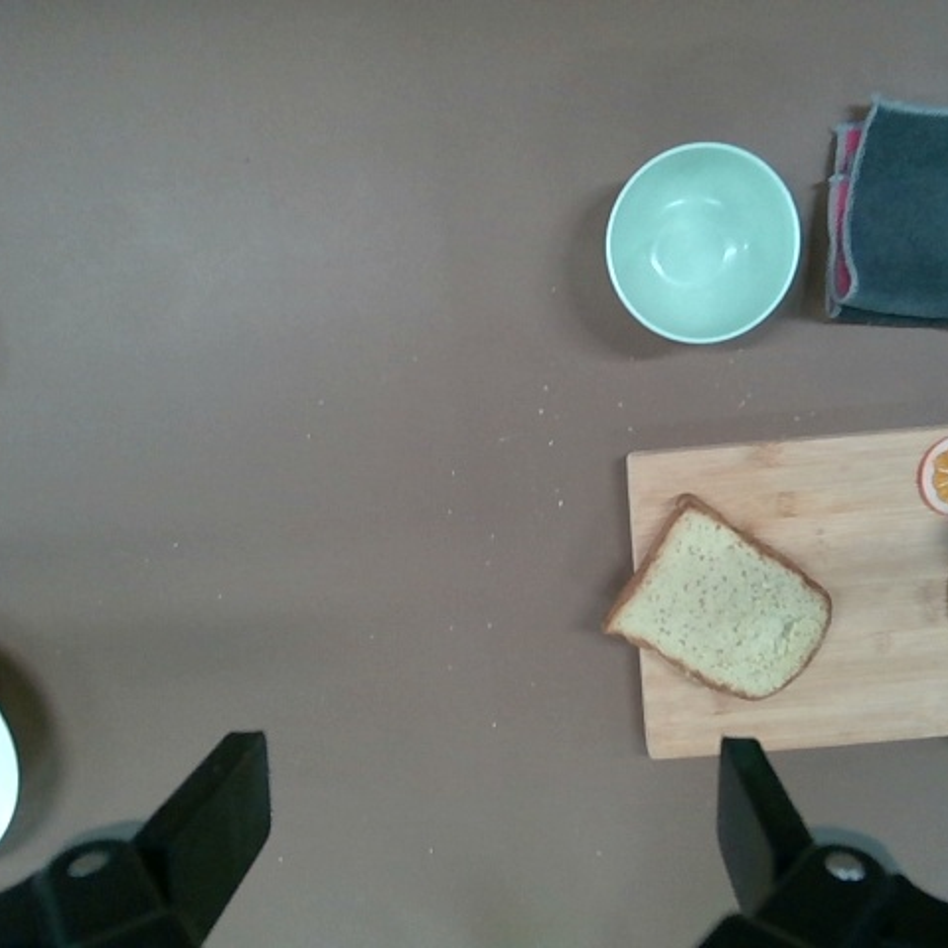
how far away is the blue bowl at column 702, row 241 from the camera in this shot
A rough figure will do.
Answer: 0.51 meters.
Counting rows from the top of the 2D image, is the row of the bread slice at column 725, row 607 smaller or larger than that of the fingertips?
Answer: Smaller.
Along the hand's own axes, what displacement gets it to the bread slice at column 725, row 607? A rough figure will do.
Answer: 0.14 meters right; 0.08 meters down; 0.37 meters forward.
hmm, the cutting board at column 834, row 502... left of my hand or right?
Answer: Right.
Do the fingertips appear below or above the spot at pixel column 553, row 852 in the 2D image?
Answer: Above.
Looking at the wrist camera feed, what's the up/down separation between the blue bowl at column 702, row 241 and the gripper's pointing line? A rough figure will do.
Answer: 0.18 meters up.
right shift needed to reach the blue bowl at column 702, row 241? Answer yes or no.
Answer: Yes.
